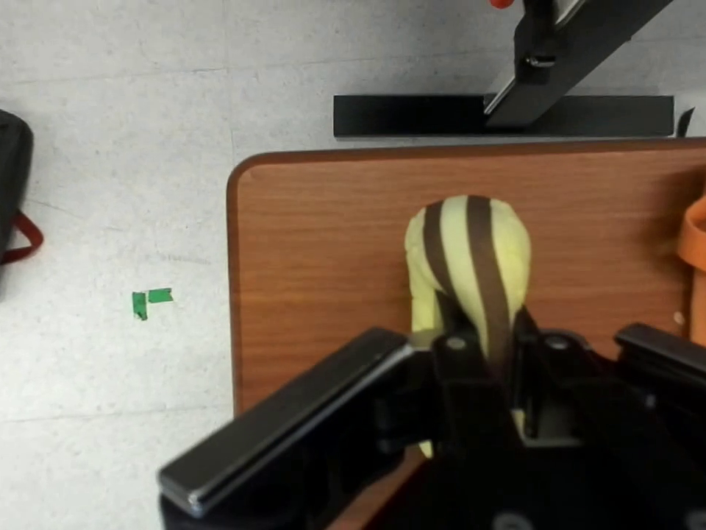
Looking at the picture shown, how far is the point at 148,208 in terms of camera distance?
38.70 inches

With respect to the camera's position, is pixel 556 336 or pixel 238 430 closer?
pixel 238 430

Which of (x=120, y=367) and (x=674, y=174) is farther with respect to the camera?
(x=120, y=367)

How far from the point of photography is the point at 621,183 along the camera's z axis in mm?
221

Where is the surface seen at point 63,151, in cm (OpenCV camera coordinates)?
(-50.5, -19.9, 98.2)

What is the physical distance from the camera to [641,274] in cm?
22.2

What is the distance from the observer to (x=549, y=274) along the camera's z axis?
224 millimetres

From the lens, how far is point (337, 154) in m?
0.230

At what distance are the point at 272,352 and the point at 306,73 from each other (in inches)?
31.99

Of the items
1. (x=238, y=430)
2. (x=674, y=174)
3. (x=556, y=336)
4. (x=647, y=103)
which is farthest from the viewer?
(x=647, y=103)

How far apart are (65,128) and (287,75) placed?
1.308 ft

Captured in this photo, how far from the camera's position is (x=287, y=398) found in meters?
0.107

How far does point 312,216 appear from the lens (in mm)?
229

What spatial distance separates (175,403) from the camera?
3.198 ft

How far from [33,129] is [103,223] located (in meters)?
0.200

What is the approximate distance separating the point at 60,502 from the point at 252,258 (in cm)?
97.3

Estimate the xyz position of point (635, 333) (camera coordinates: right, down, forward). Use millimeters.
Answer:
(68, 16, 126)

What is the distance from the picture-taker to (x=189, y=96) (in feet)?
3.164

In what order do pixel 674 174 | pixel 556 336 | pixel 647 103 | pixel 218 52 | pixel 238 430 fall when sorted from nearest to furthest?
1. pixel 238 430
2. pixel 556 336
3. pixel 674 174
4. pixel 647 103
5. pixel 218 52

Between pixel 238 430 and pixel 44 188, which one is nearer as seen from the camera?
pixel 238 430

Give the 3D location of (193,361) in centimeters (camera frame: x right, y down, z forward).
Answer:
(-28.0, 17.0, 97.6)

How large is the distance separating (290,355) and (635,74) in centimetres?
89.6

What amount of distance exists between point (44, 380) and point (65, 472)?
6.49 inches
